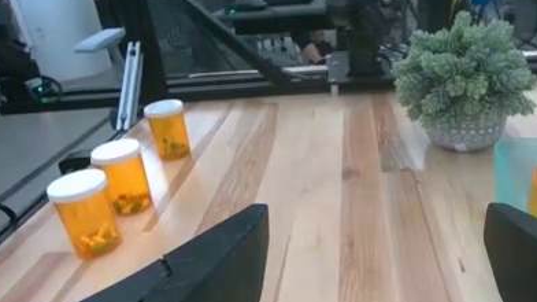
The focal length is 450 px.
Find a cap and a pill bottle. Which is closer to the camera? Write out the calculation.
Cap: at (165, 107), depth ~ 55.3 cm
Pill bottle: at (77, 190), depth ~ 35.4 cm
Compare the depths: 35.4 < 55.3
Closer to the camera: pill bottle
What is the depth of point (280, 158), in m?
0.538
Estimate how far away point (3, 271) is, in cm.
37.6
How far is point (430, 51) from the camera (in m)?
0.482
